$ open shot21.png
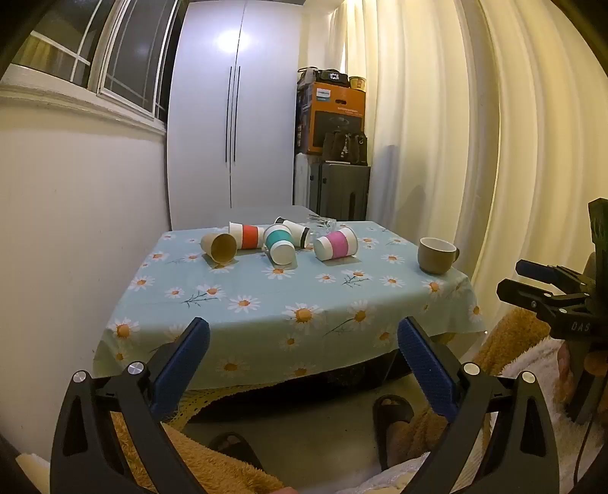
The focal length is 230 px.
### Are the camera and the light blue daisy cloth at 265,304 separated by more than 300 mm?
yes

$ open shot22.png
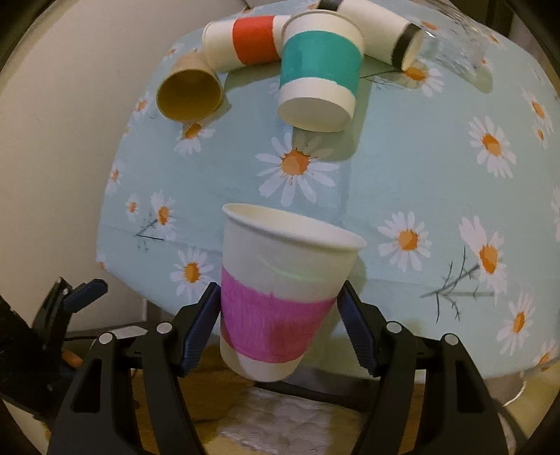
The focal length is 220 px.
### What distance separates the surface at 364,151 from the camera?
145 mm

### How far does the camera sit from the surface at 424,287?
118 mm

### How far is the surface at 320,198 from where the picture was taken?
153 mm

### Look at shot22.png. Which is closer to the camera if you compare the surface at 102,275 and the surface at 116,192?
the surface at 116,192

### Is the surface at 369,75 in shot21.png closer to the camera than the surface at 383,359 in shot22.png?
no

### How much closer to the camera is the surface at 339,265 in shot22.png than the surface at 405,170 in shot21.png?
1100 mm

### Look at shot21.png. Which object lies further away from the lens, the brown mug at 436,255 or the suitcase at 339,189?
the suitcase

